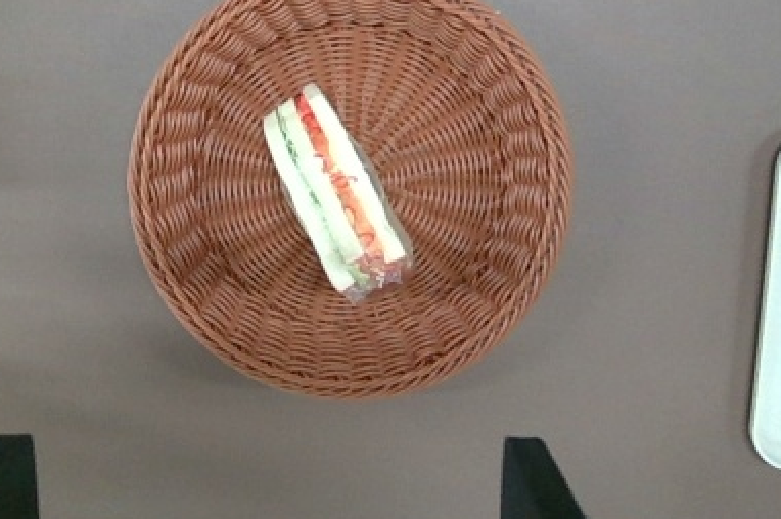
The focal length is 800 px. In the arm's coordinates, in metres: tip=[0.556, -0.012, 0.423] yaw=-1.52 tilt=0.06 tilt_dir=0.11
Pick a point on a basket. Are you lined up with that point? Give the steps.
Basket: at (440, 92)
Going straight down, the gripper lands at: (313, 229)
Error right in the image: about 0.087 m
Error up in the image: about 0.083 m
Image right, in the arm's axes = (cos(yaw), sin(yaw)) = (cos(-1.52), sin(-1.52)) = (0.051, -0.999)
Image up, in the arm's axes = (-sin(yaw), cos(yaw)) = (0.999, 0.051)
Move = error right * image right + error up * image up = 0.087 * (0.051, -0.999) + 0.083 * (0.999, 0.051) = (0.087, -0.083) m
New position = tip + move = (0.556, -0.012) + (0.087, -0.083) = (0.643, -0.095) m
Length of the move = sqrt(0.087^2 + (-0.083)^2) = 0.120 m
Lined up (within 0.02 m)? 0.120 >= 0.02, so no
